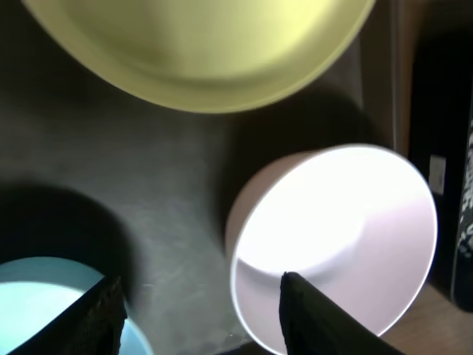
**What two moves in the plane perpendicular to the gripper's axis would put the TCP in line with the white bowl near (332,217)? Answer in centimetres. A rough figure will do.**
To center the white bowl near (332,217) on the tool axis, the gripper moves 9 centimetres to the right and 4 centimetres down.

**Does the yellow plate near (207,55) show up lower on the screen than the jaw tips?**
No.

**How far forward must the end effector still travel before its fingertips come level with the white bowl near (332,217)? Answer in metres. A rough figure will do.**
0.10 metres.

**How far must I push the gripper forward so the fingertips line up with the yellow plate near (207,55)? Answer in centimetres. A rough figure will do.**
The yellow plate near (207,55): 11 centimetres.

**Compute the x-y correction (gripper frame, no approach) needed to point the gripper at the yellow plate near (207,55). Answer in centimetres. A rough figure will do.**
You'd move 1 centimetre to the right and 6 centimetres up.

